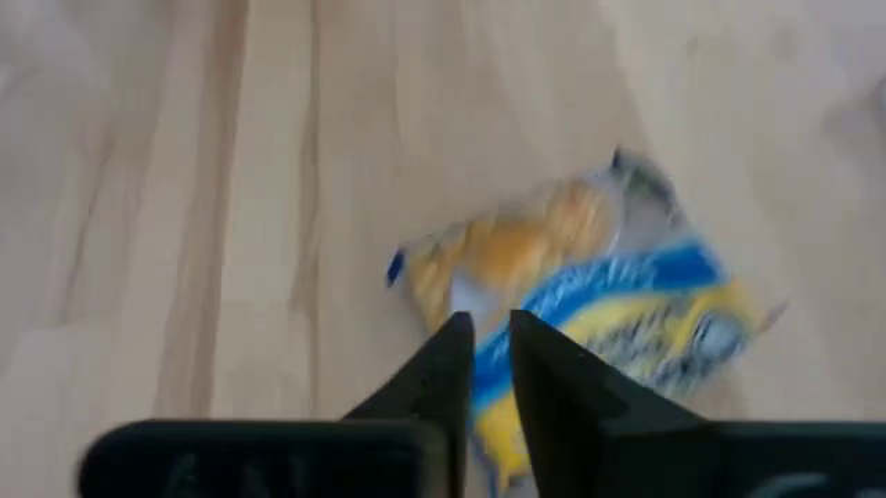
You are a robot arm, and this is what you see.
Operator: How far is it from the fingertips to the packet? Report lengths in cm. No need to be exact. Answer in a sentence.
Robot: The packet is 10 cm away.
